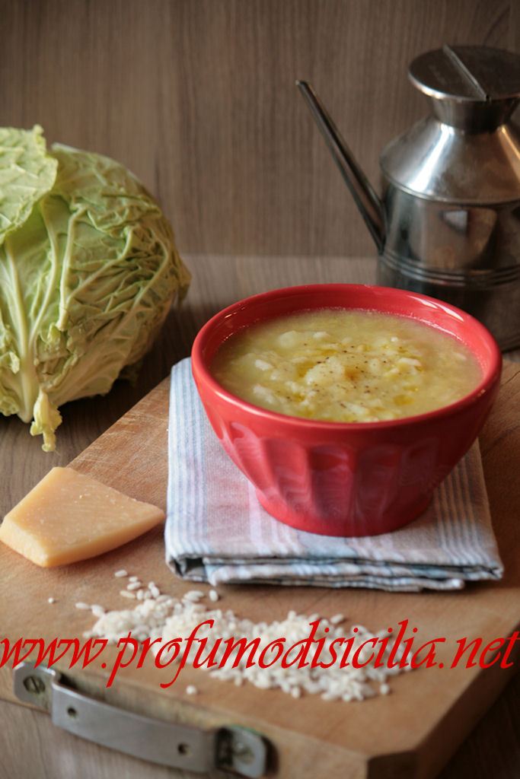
I'd like to know the width of the bowl of soup located at column 346, row 400.
Answer: around 13.2 cm
Actual length of the bowl rim, please.
Answer: around 13.9 cm
width of the red ceramic bowl located at column 344, row 450?
Answer: around 12.1 cm
I want to know how far the red ceramic bowl located at column 344, row 450 is from the folded cloth napkin located at column 302, row 557.
Answer: around 5.7 cm
